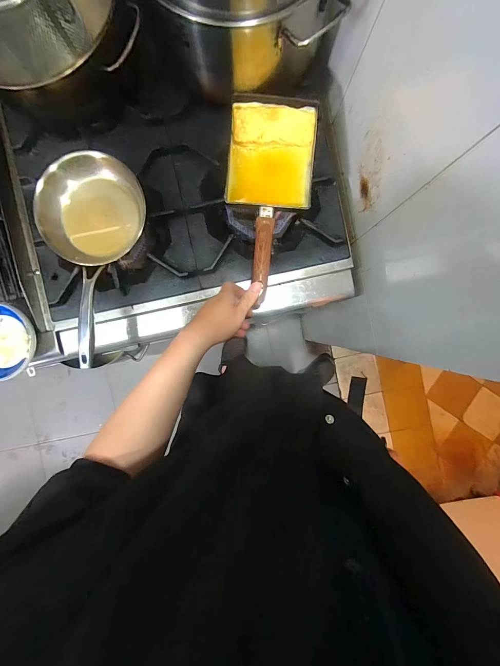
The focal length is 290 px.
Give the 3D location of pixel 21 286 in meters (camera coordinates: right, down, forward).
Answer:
(-0.465, -0.095, 0.589)

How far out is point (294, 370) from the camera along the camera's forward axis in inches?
55.78

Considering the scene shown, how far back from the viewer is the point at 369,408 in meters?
1.496

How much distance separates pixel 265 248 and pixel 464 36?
32.4cm

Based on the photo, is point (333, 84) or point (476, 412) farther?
point (476, 412)

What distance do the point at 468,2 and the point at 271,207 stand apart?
0.313 meters

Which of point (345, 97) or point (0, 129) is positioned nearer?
point (345, 97)

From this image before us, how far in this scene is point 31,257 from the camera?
24.26 inches

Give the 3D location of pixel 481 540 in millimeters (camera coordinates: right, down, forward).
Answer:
(930, 833, 1161)

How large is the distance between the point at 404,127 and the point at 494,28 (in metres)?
0.141

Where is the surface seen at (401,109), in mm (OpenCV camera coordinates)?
(206, -304, 393)

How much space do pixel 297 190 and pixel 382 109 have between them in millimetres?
171

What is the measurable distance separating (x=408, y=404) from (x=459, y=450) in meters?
0.341

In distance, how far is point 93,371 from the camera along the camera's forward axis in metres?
1.605

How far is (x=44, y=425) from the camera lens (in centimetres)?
151.7

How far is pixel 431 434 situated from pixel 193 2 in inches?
71.23

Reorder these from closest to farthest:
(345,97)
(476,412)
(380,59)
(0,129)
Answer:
(380,59), (345,97), (0,129), (476,412)

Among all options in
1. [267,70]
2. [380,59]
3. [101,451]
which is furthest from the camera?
[267,70]

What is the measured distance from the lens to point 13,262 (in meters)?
0.580

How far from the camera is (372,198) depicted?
1.678 ft

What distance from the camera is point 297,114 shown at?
514mm

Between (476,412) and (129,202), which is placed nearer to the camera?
(129,202)

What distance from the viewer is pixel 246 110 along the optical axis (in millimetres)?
516
